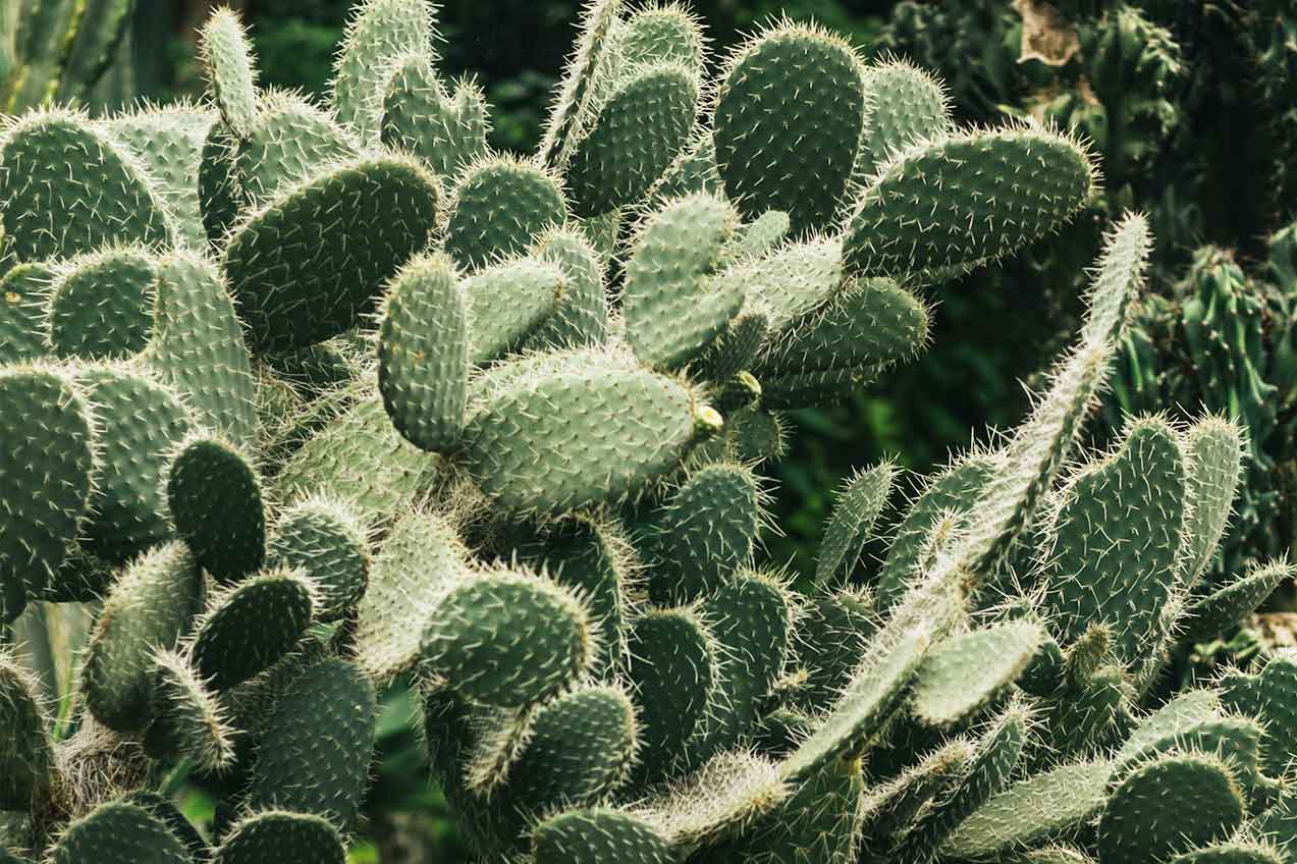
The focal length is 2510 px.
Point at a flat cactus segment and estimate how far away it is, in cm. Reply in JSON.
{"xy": [566, 431], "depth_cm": 227.1}
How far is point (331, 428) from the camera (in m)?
2.415
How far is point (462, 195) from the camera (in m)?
2.549
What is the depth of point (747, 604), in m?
2.468
